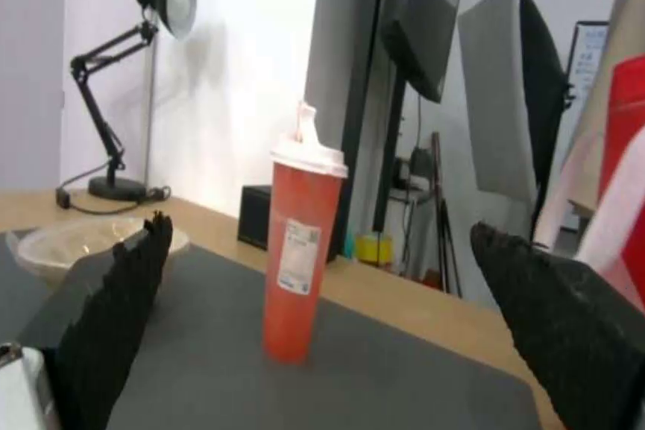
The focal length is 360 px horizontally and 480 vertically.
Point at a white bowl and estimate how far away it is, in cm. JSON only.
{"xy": [49, 250], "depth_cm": 41.9}
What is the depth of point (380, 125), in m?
1.35
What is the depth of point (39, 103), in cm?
121.0
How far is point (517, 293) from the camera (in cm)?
10.3
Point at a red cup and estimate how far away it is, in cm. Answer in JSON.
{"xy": [309, 171], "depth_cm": 37.0}
